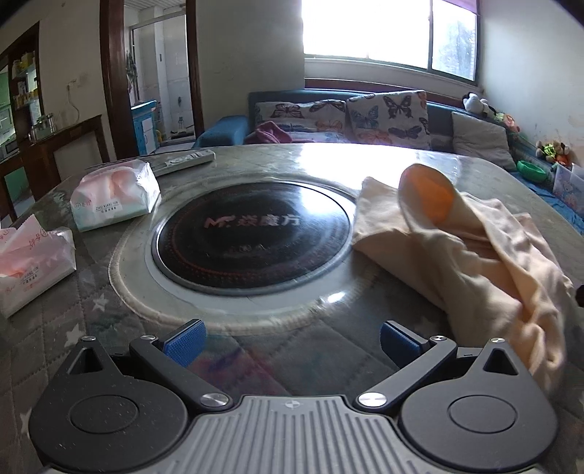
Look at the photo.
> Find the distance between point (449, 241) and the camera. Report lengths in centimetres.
17.1 cm
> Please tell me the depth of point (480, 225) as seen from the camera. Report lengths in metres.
0.248 m
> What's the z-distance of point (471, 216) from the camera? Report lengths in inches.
9.7 in
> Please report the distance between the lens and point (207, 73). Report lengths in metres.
1.564 m
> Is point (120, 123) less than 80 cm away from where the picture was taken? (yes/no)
no
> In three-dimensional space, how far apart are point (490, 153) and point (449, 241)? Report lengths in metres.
2.161 m
